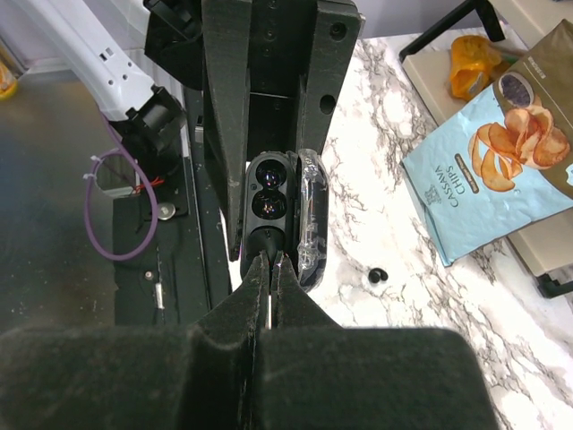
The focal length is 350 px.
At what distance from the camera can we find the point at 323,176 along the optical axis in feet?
0.508

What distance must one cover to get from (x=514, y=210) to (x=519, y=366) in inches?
8.47

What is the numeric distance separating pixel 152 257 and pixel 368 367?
0.518 metres

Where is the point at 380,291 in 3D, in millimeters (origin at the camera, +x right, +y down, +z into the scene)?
(132, 107, 504)

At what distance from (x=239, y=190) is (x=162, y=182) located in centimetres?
42.2

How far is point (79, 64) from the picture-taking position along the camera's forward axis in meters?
0.388

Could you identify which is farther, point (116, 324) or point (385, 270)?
point (385, 270)

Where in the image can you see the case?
(273, 202)

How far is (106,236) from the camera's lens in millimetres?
517

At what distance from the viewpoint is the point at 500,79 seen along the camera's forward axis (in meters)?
0.439

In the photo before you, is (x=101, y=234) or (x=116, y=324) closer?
(x=116, y=324)

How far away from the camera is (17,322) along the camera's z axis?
458 mm

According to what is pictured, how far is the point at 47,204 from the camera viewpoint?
53.4cm

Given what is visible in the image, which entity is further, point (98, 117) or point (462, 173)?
point (98, 117)

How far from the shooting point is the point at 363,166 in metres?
0.598

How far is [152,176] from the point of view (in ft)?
1.786

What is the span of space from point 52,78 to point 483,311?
834 millimetres

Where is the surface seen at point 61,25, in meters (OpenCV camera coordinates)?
(-0.236, -0.198, 0.360)
